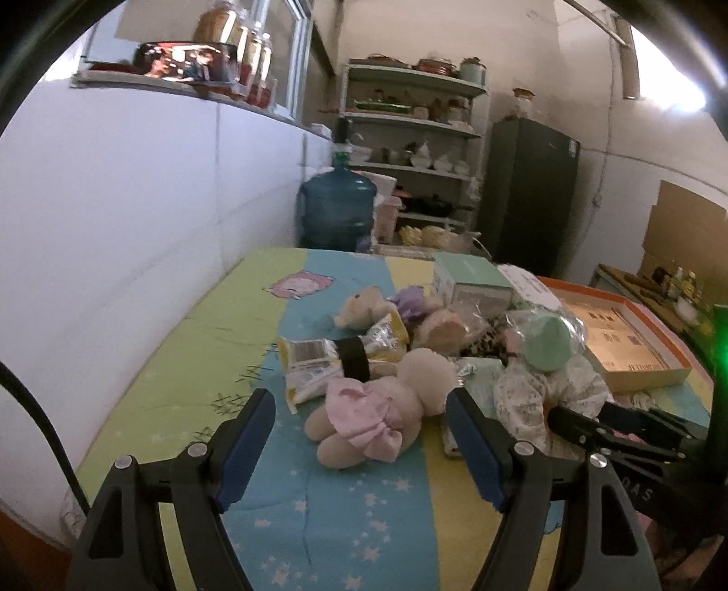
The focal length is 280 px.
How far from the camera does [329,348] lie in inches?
7.89

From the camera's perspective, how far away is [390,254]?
3.305ft

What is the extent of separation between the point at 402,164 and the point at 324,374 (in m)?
1.95

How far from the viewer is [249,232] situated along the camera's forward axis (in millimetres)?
501

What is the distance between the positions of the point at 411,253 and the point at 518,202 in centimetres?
121.9

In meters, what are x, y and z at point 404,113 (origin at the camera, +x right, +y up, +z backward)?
(0.277, 1.257, -1.626)

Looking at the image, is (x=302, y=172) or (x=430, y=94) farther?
(x=430, y=94)

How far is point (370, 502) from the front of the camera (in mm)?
130

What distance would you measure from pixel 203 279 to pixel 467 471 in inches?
14.62

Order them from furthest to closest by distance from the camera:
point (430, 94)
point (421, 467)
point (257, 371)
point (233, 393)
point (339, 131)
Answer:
point (430, 94), point (339, 131), point (257, 371), point (233, 393), point (421, 467)

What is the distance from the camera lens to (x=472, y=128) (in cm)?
166.4

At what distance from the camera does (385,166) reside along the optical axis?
1806 millimetres

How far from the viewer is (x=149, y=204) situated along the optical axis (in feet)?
0.69

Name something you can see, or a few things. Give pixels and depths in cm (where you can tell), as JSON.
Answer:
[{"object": "pink dress", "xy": [379, 410], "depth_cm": 15.6}, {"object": "small plush", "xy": [361, 309], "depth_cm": 26.2}, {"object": "patterned bedspread", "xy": [191, 345], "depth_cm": 23.6}, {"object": "wall", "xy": [135, 202], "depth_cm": 18.7}, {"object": "black band", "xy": [355, 359]}]

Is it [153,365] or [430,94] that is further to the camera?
[430,94]

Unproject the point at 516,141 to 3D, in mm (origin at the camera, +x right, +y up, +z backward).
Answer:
(1017, 1063, -1491)

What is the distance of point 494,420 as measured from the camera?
0.08m

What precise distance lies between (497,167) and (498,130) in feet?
1.05
